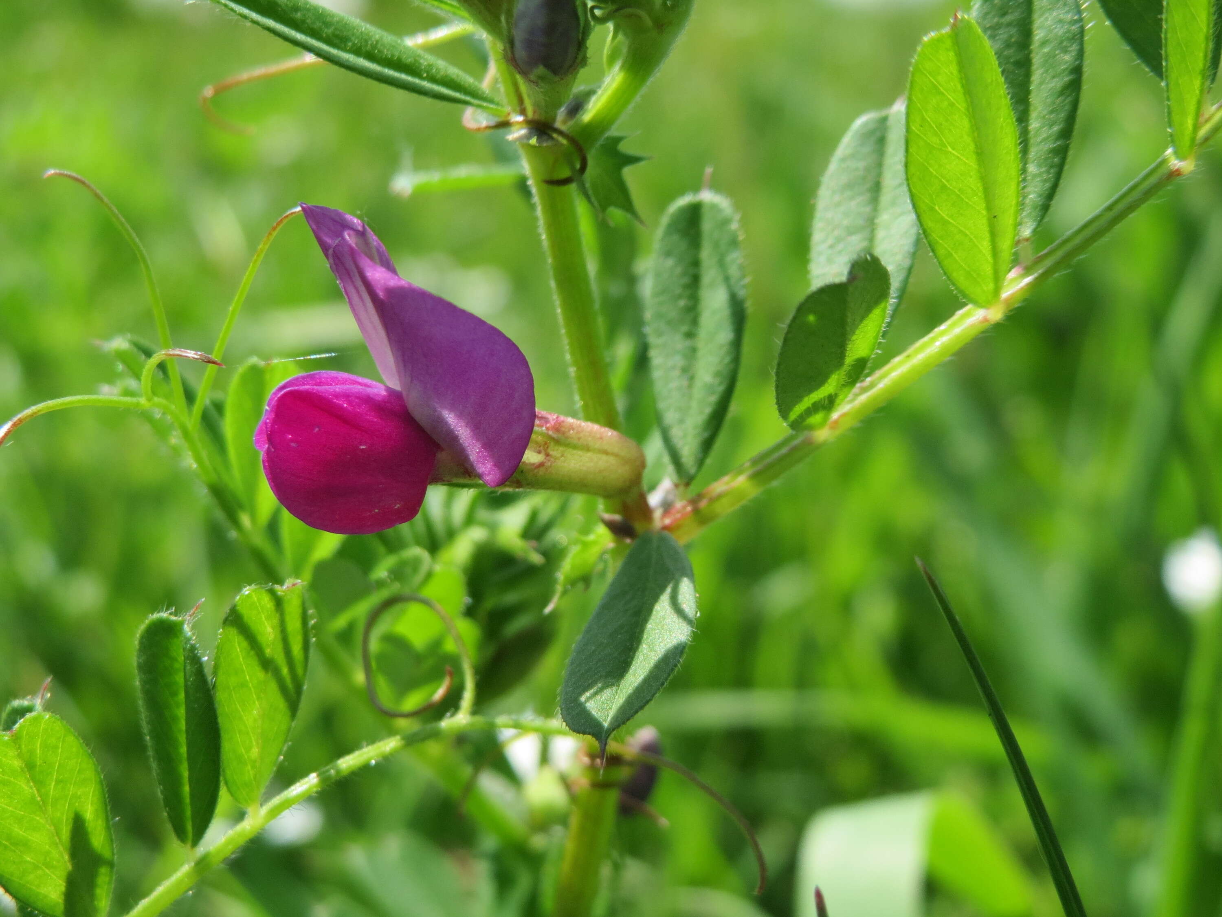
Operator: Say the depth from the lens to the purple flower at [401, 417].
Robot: About 7.7 cm.
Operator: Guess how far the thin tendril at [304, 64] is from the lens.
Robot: About 9.2 cm.
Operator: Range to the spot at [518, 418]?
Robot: About 7.5 cm.
